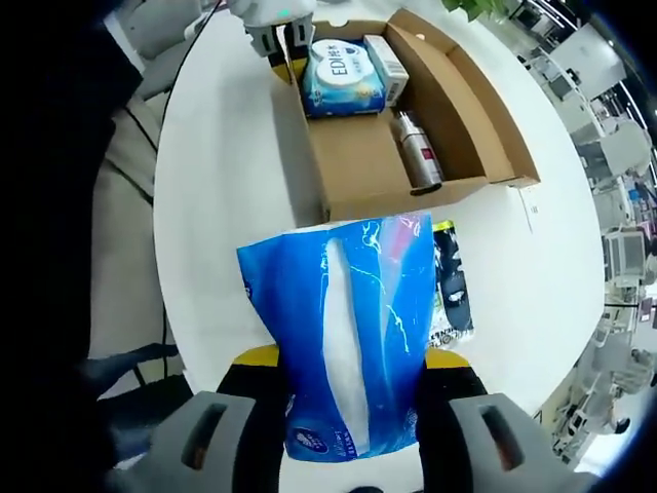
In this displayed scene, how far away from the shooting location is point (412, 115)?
232mm

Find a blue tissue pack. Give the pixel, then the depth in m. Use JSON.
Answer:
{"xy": [345, 329], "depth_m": 0.076}

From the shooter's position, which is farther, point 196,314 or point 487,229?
point 487,229

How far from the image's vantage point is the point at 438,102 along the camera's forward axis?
18.5 centimetres

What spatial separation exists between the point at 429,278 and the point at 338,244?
0.04 metres

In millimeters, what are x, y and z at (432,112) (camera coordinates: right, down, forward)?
(101, -162, 201)

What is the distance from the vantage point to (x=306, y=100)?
205mm

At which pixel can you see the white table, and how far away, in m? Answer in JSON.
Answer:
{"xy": [220, 175], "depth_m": 0.219}

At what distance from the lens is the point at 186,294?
0.663ft

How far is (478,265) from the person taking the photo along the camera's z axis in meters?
0.25

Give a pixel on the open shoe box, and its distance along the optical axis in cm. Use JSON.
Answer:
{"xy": [354, 169], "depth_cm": 24.0}

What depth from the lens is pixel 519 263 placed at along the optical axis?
26.7 centimetres

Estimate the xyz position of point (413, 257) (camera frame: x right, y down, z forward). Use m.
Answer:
(0.026, 0.002, 0.080)

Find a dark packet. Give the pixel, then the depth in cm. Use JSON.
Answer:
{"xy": [451, 282], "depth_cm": 24.0}

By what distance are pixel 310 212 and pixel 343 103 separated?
138 mm

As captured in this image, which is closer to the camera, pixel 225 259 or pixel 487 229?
pixel 225 259

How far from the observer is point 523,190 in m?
0.28

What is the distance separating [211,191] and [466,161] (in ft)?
0.94

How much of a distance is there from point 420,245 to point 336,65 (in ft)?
0.81

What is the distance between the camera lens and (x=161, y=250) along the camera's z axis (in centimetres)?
20.1

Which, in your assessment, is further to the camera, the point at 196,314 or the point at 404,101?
the point at 404,101
